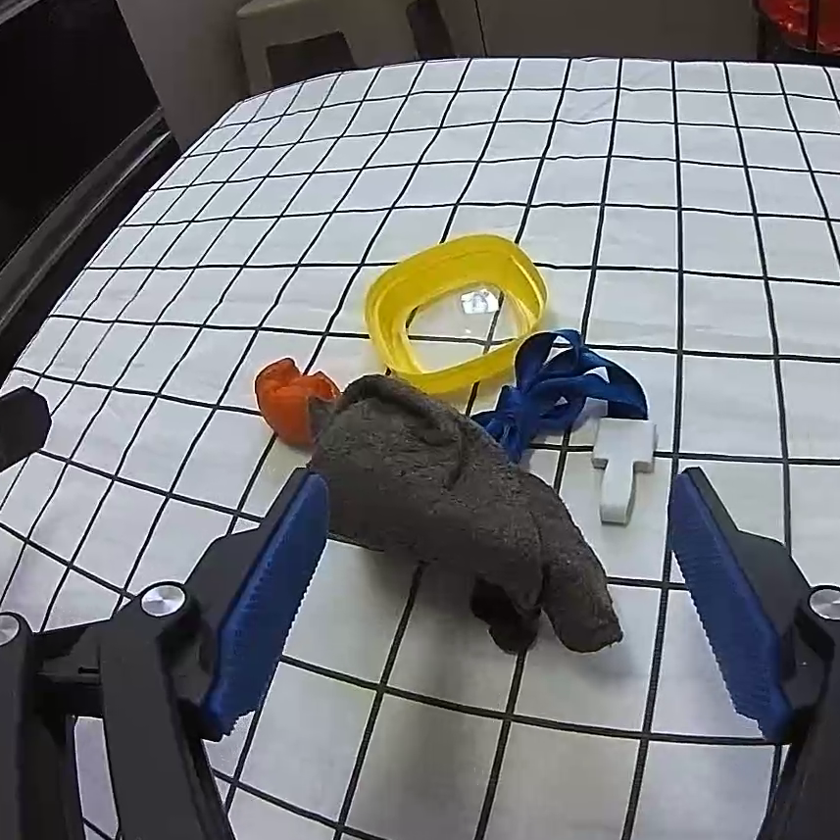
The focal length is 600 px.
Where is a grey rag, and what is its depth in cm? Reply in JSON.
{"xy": [466, 506], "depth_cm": 13.1}
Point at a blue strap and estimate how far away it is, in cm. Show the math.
Position in the image: (564, 393)
Endpoints: (532, 335), (568, 433)
Span in the image = √((568 − 532)² + (433 − 335)²) = 104 px
True span ≈ 3.6 cm
Distance = focal length × true span / span in the image = 600 × 3.6 / 104 = 20.8 cm
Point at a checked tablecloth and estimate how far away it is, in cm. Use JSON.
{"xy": [838, 280], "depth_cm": 23.7}
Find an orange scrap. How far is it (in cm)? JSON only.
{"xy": [291, 400], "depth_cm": 21.5}
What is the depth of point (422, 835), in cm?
12.2
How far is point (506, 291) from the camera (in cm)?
26.1
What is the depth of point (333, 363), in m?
0.253
